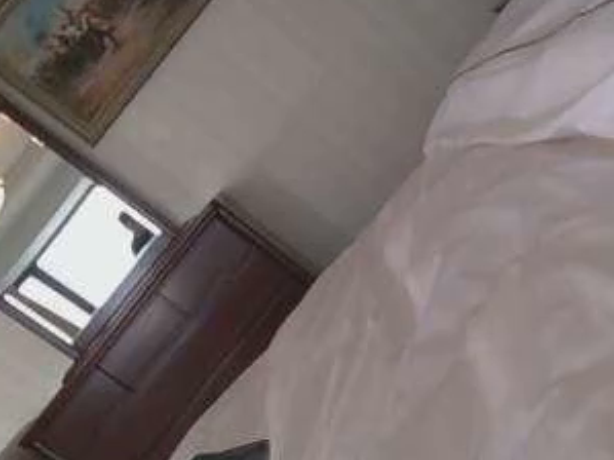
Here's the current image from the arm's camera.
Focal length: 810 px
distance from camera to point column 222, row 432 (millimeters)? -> About 1294 millimeters from the camera.
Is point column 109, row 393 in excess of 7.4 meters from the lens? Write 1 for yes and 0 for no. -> 0
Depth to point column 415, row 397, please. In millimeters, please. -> Depth: 702 millimeters.
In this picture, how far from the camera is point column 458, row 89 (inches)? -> About 52.8 inches from the camera.
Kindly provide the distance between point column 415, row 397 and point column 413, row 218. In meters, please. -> approx 0.452 meters
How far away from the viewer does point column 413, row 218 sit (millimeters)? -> That's 1120 millimeters.
